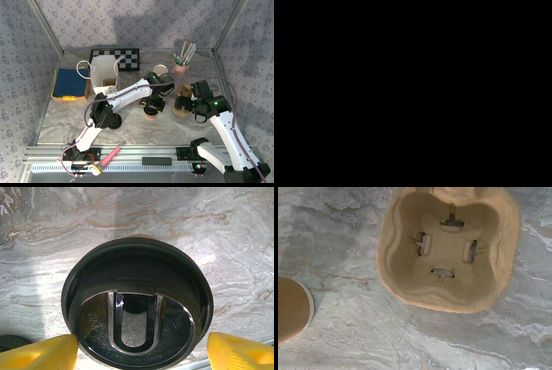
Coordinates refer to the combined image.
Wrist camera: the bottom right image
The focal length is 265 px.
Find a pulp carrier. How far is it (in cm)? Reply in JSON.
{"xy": [450, 253], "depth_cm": 24.3}
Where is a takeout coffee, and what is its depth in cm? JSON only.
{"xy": [285, 310], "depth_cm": 23.5}
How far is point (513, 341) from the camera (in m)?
0.252
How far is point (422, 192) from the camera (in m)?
0.214
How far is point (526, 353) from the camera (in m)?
0.250
